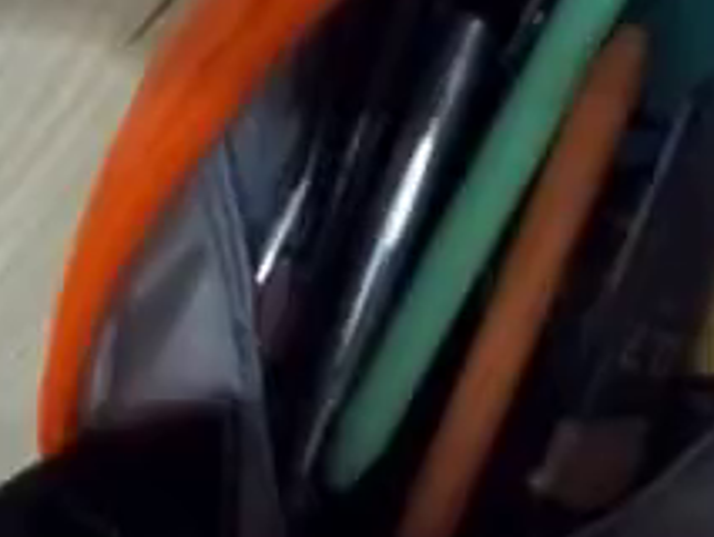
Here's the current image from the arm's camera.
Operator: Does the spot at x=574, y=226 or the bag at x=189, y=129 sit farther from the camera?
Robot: It would be the spot at x=574, y=226.
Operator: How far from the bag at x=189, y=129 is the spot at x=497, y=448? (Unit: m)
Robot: Around 0.089m.
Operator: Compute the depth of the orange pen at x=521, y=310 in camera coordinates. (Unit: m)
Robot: 0.220m or so.
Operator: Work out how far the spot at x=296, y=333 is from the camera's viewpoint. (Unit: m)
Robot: Somewhere near 0.232m.
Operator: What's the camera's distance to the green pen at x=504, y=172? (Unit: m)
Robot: 0.216m, roughly.
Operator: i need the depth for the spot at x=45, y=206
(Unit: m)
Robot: Its depth is about 0.260m.
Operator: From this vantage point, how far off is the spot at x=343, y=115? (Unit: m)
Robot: Its depth is about 0.232m.
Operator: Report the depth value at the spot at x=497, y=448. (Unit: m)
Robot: Maybe 0.226m.
